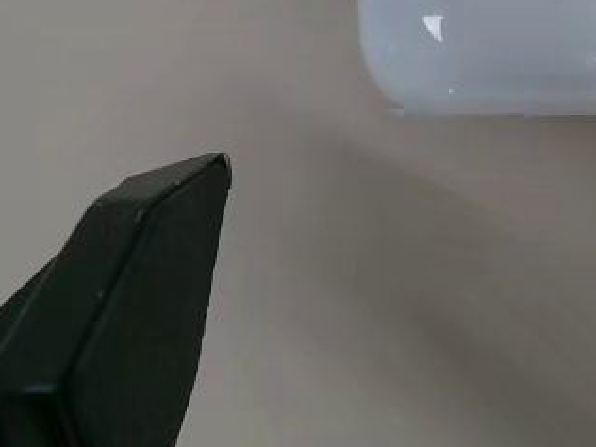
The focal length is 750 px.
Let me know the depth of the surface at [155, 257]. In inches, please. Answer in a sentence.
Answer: The estimated depth of the surface at [155, 257] from the camera is 3.0 inches.
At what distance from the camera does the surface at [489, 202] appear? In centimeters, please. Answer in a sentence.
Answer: The distance from the camera to the surface at [489, 202] is 11.6 centimeters.
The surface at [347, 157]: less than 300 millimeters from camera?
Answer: Yes
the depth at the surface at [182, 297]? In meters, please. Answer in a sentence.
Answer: The surface at [182, 297] appears at a camera distance of 0.086 meters.
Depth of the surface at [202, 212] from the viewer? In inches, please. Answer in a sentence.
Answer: The surface at [202, 212] lies at roughly 3.7 inches from the camera.
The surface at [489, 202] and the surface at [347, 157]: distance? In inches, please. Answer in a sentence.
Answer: The 3D distance between the surface at [489, 202] and the surface at [347, 157] comes to 0.9 inches.
